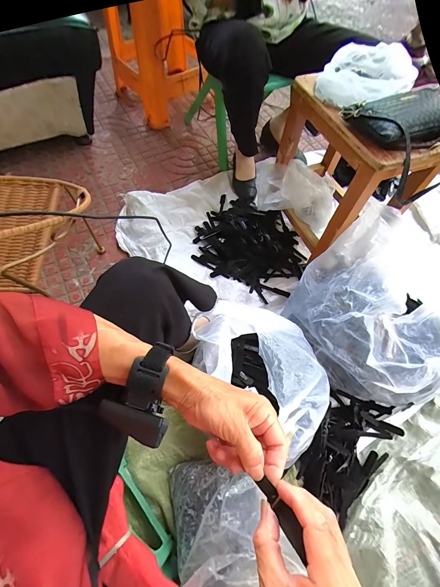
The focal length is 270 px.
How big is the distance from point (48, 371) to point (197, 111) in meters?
1.103

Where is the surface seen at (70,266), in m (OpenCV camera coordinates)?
(-0.444, -0.079, 0.806)

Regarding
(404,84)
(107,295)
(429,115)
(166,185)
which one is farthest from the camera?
(166,185)

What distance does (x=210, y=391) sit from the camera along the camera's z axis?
259 millimetres

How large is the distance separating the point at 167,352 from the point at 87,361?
0.077 m

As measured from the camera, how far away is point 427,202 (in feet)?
2.997

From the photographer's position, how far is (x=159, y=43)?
0.863 metres

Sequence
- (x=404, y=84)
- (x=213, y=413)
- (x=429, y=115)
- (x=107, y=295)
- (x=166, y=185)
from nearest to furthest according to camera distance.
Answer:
1. (x=213, y=413)
2. (x=107, y=295)
3. (x=429, y=115)
4. (x=404, y=84)
5. (x=166, y=185)

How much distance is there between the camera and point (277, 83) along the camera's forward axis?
83.8cm

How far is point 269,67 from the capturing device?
0.642 metres

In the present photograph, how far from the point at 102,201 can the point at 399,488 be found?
114.7 centimetres

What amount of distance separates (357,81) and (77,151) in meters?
0.983

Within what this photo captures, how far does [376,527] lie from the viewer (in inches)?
20.79

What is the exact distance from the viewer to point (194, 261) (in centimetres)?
82.9

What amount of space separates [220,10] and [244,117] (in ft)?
0.812

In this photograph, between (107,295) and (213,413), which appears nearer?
(213,413)

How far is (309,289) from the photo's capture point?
2.113ft

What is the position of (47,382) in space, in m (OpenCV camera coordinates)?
(-0.172, 0.090, 0.272)

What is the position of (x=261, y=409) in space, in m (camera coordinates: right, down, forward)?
(0.040, 0.111, 0.262)

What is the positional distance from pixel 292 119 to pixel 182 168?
475mm

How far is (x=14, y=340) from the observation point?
25.1 centimetres

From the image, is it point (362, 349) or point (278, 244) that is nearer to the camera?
point (362, 349)
